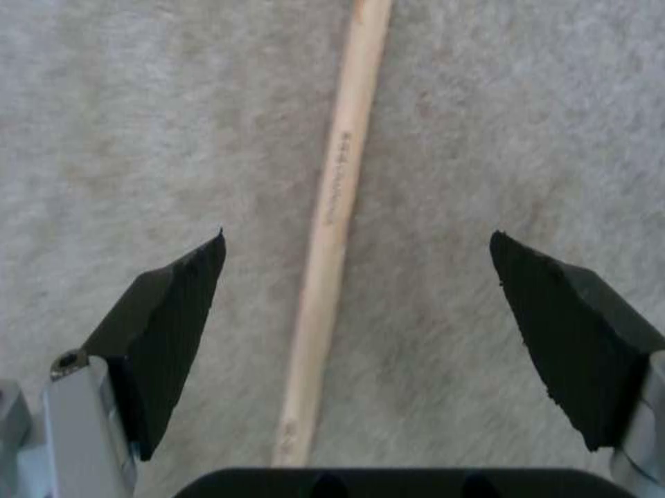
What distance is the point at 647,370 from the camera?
6.8 centimetres

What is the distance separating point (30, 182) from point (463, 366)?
0.829ft

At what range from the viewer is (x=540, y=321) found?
9.7 cm

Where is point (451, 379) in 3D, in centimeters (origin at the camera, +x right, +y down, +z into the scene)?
(5.7, 4.5, 15.7)

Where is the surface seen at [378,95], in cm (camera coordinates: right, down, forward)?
(2.4, -5.9, 17.1)

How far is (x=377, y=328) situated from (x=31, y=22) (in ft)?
0.810

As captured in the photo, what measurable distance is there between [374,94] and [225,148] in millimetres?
82

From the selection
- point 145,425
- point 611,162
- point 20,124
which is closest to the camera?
point 145,425

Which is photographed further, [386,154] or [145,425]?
[386,154]

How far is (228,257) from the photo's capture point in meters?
0.179

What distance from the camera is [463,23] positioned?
0.166 m

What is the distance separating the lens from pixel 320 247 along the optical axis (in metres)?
0.163

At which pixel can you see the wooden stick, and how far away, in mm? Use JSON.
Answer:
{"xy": [332, 228], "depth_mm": 163}

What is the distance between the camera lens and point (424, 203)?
0.164 metres

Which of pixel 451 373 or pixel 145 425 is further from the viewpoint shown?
pixel 451 373

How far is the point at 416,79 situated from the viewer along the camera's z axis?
168 mm

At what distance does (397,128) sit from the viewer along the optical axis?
16.8 centimetres

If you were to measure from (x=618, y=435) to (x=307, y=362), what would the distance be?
114 mm
